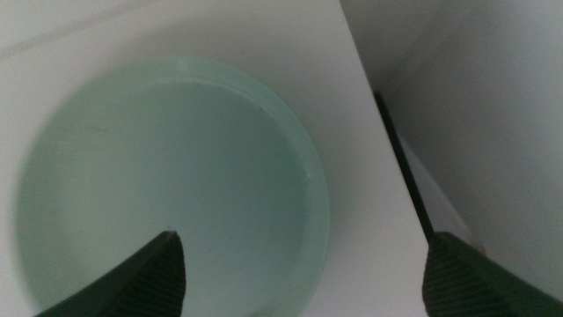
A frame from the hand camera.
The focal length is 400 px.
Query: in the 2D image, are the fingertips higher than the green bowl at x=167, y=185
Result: no
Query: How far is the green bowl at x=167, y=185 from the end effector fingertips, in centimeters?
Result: 15.3cm
